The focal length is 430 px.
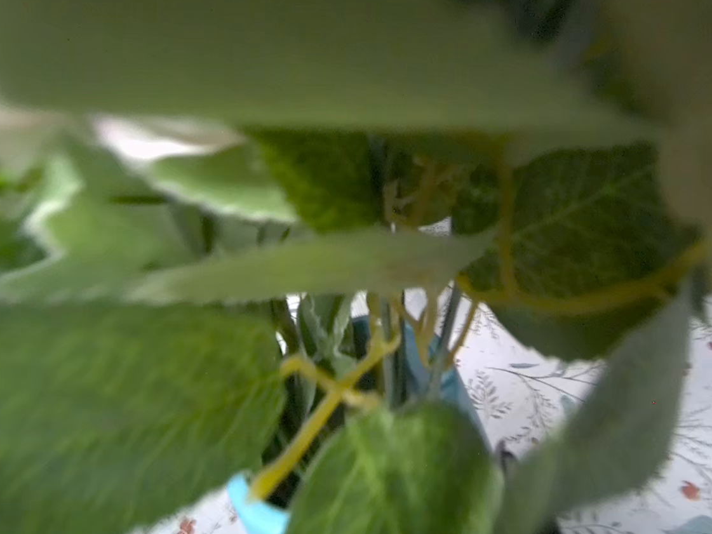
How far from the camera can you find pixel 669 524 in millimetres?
250

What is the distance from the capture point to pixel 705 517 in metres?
0.24

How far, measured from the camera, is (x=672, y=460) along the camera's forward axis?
27.4 cm

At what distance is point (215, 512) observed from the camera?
39.2 centimetres

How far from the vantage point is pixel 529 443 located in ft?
1.07

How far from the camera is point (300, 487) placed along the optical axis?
6.9 centimetres

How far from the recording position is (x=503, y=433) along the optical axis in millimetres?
341

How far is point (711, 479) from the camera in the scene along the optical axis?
0.26m

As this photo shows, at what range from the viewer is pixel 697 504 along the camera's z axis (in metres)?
0.25
